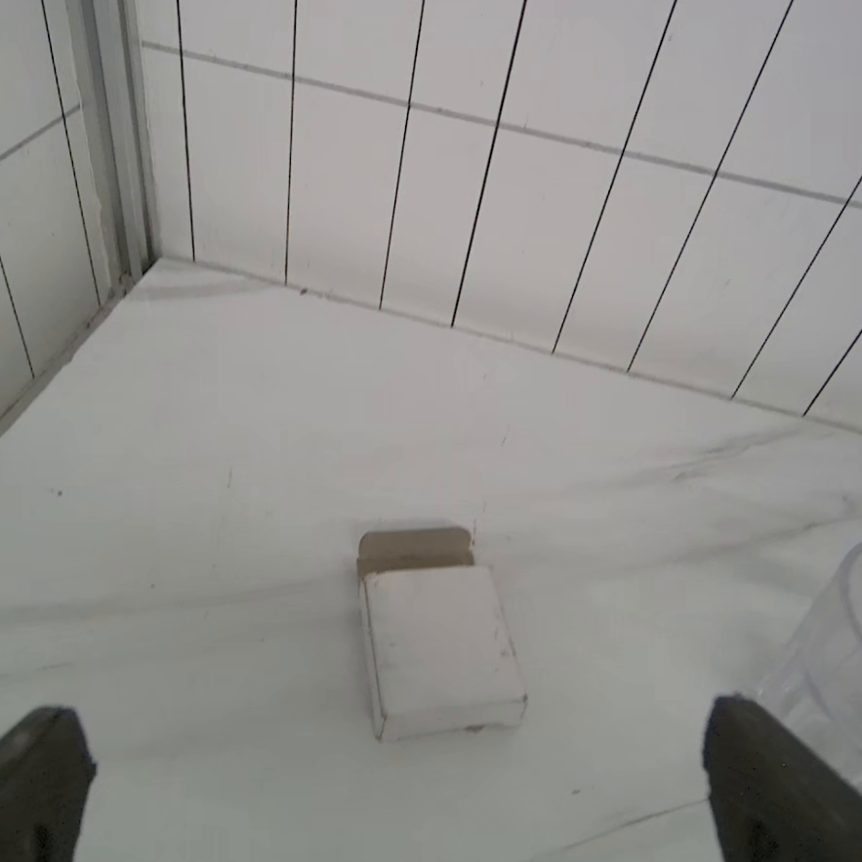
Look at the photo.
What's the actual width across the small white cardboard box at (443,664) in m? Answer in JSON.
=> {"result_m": 0.061}
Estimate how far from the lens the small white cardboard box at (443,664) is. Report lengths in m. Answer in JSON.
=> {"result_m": 0.270}
